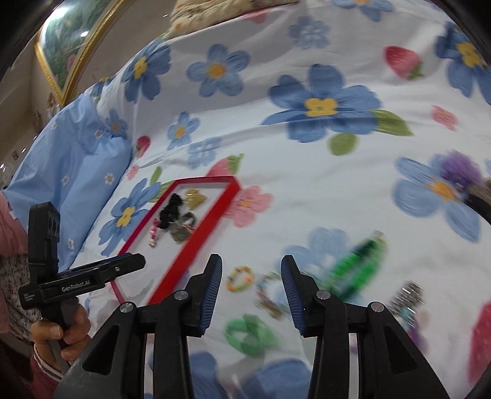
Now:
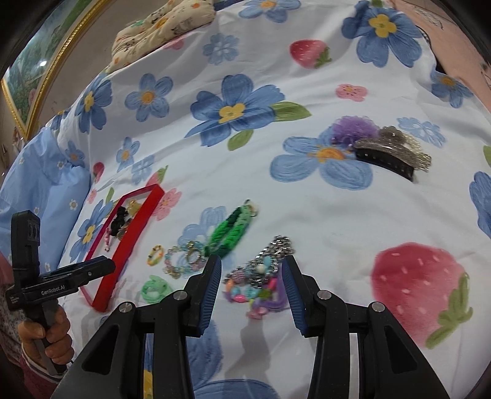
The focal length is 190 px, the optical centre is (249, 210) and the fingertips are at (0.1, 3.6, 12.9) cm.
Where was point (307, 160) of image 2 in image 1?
[429, 194]
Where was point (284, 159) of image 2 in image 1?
[407, 187]
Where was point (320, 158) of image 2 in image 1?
[439, 195]
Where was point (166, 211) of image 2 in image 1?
[249, 217]
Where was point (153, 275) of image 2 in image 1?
[248, 314]
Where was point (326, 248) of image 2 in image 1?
[452, 302]
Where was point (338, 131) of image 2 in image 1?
[452, 168]
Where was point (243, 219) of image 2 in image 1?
[377, 257]
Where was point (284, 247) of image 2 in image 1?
[419, 299]
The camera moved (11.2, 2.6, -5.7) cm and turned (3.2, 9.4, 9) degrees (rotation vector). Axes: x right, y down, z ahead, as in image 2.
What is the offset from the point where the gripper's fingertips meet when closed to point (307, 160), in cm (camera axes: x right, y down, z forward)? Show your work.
Same point in image 1: (429, 194)
Lens distortion: too large to triangulate
Estimated depth ~ 24.2 cm
Right of the camera ~ 8.0 cm
Down from the camera ~ -6.8 cm
From the fingertips = (right, down, depth) - fingertips = (8.0, -6.8, 24.2) - (0.1, 3.6, 12.9) = (7.9, -10.4, 11.3) cm
Between the fingers? no
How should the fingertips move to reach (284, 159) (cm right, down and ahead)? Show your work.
Same point in image 1: (407, 187)
Lens distortion: too large to triangulate
Estimated depth ~ 26.4 cm
Right of the camera ~ 5.1 cm
Down from the camera ~ -7.4 cm
From the fingertips = (right, down, depth) - fingertips = (5.1, -7.4, 26.4) - (0.1, 3.6, 12.9) = (5.0, -11.0, 13.5) cm
Between the fingers? no
